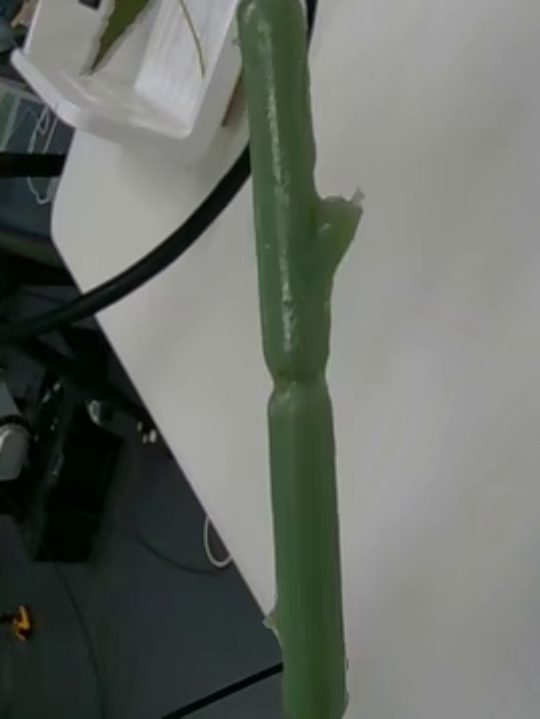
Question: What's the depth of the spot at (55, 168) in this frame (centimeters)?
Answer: About 143.1 cm.

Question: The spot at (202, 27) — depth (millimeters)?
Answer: I'd estimate 697 mm.

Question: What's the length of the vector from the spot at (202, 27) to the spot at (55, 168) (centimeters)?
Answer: It's about 80.2 cm.

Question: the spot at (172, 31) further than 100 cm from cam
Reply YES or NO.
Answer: NO

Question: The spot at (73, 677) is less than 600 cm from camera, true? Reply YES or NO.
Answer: YES

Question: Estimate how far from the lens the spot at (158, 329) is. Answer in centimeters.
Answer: Looks like 69.0 cm.

